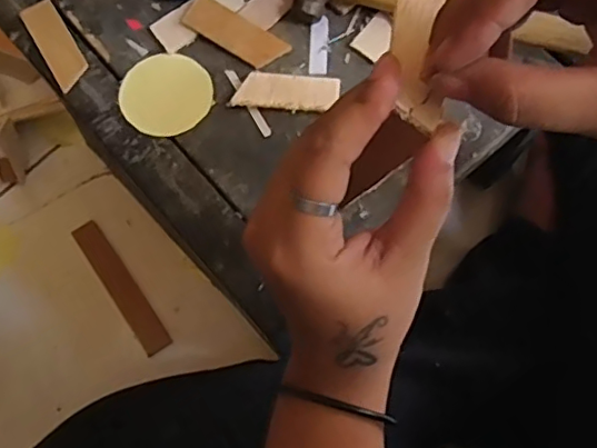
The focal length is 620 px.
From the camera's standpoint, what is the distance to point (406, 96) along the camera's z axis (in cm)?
21.3

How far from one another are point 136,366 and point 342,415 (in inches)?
12.07

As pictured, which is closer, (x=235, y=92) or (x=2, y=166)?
(x=235, y=92)

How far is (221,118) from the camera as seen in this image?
363mm

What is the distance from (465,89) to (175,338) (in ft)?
1.290

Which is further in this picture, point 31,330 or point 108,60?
point 31,330

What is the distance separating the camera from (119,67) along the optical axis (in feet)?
1.232

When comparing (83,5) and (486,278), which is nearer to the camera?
(83,5)

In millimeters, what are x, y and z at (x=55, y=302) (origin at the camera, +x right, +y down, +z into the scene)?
(-212, 69, 538)

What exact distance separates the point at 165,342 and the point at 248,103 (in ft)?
0.817

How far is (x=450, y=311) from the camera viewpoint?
0.470 metres

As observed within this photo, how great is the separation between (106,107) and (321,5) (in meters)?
0.142

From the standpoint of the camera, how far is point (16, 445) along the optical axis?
504 millimetres

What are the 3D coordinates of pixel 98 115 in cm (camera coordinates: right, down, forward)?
(-11.9, -6.5, 36.7)

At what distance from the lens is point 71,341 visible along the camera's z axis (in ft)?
1.731

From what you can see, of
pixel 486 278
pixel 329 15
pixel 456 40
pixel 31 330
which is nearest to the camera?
pixel 456 40

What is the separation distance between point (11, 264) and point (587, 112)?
0.505 metres

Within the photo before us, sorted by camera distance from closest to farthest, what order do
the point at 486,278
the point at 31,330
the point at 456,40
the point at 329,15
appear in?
the point at 456,40
the point at 329,15
the point at 486,278
the point at 31,330

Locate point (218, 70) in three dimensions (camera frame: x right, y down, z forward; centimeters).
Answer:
(-4.8, -9.3, 37.3)

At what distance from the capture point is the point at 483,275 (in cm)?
48.0

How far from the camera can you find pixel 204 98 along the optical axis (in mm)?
368

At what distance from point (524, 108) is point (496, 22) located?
2.6cm

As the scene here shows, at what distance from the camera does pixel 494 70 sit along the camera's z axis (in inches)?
7.28
